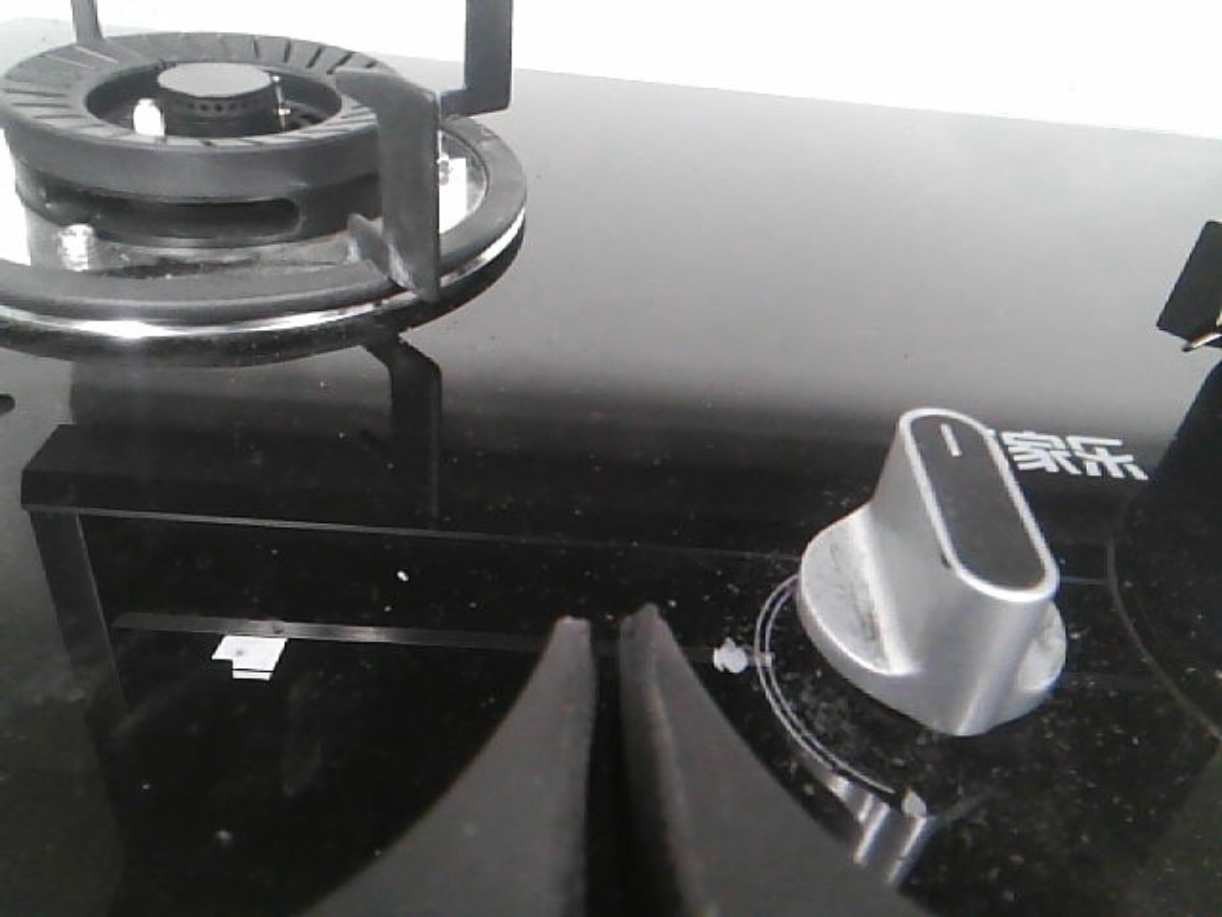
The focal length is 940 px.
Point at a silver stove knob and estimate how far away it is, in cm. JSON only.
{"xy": [927, 591], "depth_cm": 14.4}
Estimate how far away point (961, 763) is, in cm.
15.8
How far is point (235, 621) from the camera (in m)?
0.17
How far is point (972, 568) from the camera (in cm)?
13.7
